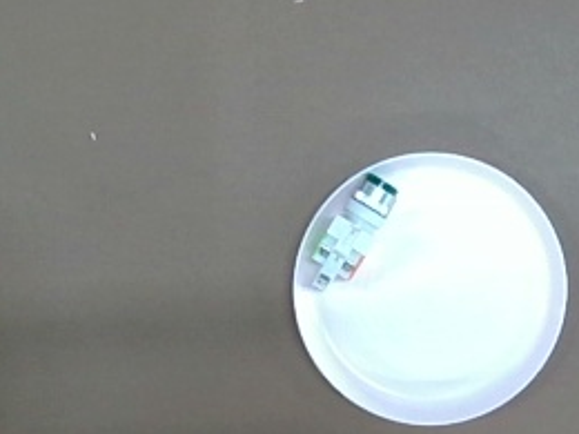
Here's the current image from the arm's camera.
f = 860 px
Measured from the camera, the spot at pixel (14,379) is 62.9 cm away.
The spot at pixel (201,277) lies at a distance from the spot at pixel (448,105) of about 20.6 cm.
Seen from the camera, the spot at pixel (310,263) lies at a depth of 58.6 cm.
From the look of it, the spot at pixel (415,25) is 59.2 cm from the camera.
The camera is separated from the spot at pixel (330,272) by 56.4 cm.
distance from the spot at pixel (330,272) to the spot at pixel (406,127) is roughly 11.3 cm
Measured point to point, the spot at pixel (310,263) and the spot at pixel (415,25) are 17.4 cm apart.
